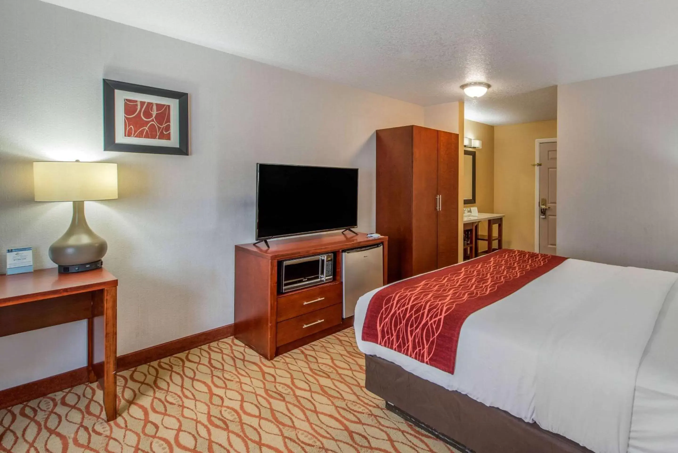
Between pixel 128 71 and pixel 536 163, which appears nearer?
pixel 128 71

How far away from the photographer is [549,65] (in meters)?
3.34

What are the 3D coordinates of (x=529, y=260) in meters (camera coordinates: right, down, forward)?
(1.57, 0.28, 3.00)

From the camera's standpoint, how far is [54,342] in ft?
7.84

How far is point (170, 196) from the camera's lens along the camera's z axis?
282cm

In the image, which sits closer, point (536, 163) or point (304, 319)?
point (304, 319)

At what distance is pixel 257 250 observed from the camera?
9.61ft

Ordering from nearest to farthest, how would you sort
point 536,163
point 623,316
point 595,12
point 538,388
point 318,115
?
point 538,388
point 623,316
point 595,12
point 318,115
point 536,163

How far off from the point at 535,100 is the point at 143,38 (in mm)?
4441

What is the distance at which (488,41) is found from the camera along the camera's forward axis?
280 centimetres

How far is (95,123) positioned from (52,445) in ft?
6.31

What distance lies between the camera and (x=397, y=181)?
4246mm

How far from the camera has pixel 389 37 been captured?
2.73m

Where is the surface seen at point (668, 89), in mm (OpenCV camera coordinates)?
(3051, -1265, 3373)

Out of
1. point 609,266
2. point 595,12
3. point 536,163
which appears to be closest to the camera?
point 595,12

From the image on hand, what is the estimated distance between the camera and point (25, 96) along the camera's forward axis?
2.22 metres

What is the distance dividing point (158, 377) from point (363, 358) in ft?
4.85

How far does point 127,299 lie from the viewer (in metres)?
2.64

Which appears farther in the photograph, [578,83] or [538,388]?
[578,83]

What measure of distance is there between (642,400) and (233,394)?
209 cm

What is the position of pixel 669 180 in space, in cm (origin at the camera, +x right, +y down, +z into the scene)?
(308, -43, 340)

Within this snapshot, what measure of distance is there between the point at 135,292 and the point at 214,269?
62cm

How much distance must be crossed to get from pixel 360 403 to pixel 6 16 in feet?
10.2
